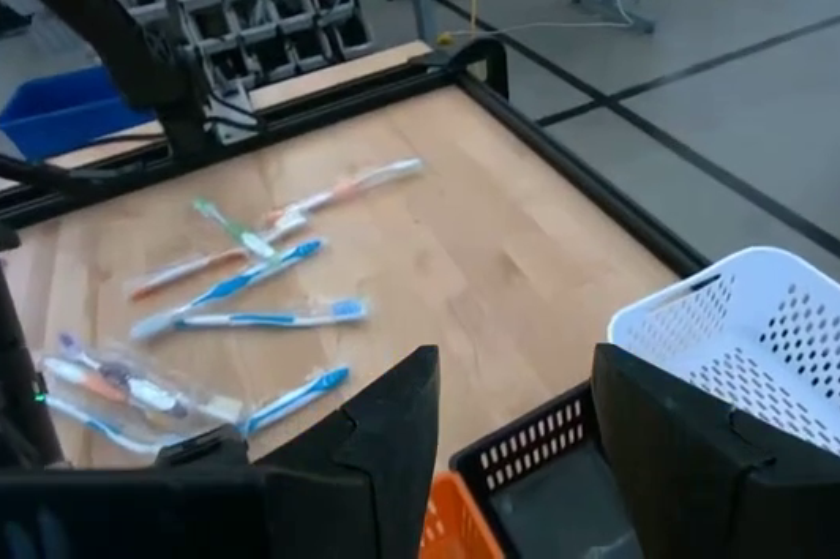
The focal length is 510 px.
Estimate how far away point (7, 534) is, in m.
0.036
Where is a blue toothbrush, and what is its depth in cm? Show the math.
Position in the image: (261, 272)
Endpoints: (132, 336), (322, 240)
Span in the image = √((322 − 132)² + (336 − 240)²) = 213 px
Actual span ≈ 19.2 cm
Distance from the camera = focal length × actual span / span in the image = 510 × 19.2 / 213 = 46.0 cm
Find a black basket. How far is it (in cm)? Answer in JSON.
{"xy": [534, 463], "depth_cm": 33.0}
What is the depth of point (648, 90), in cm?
234.5
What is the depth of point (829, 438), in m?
0.327
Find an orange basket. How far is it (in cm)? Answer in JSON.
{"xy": [457, 537], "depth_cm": 30.6}
